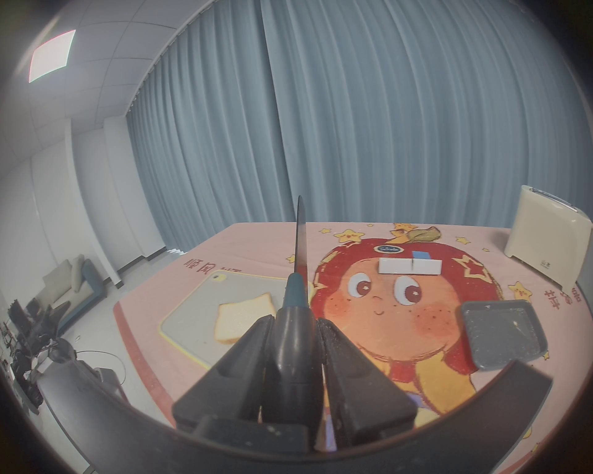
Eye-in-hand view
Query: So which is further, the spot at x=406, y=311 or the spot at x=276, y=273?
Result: The spot at x=276, y=273.
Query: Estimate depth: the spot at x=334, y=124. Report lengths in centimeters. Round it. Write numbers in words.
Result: Eighty centimetres.
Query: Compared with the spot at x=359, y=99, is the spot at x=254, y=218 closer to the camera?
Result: No.
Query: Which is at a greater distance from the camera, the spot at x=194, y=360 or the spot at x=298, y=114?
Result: The spot at x=298, y=114.
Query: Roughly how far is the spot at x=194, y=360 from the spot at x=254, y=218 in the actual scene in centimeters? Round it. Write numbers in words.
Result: One hundred twenty-four centimetres.
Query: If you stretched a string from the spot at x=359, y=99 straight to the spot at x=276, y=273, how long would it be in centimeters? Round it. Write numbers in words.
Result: Ninety-three centimetres.
